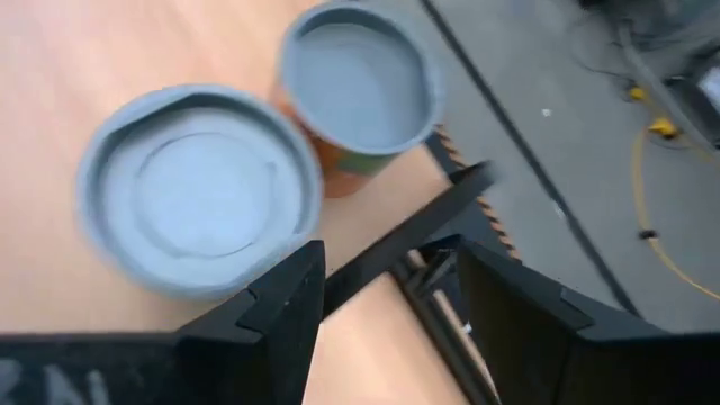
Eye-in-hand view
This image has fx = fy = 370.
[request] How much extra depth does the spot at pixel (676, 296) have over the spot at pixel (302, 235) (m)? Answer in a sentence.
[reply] The spot at pixel (676, 296) sits deeper in the scene than the spot at pixel (302, 235), by 1.67 m.
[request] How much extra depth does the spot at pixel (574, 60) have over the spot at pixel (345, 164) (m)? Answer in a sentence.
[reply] The spot at pixel (574, 60) sits deeper in the scene than the spot at pixel (345, 164), by 1.87 m.
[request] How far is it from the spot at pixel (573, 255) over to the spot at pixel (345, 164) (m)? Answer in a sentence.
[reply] As the crow flies, the spot at pixel (573, 255) to the spot at pixel (345, 164) is 1.78 m.
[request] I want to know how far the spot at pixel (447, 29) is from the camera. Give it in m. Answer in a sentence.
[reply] The spot at pixel (447, 29) lies at roughly 1.71 m from the camera.
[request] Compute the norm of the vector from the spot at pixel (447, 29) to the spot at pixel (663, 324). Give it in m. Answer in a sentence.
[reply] The actual distance between the spot at pixel (447, 29) and the spot at pixel (663, 324) is close to 1.72 m.
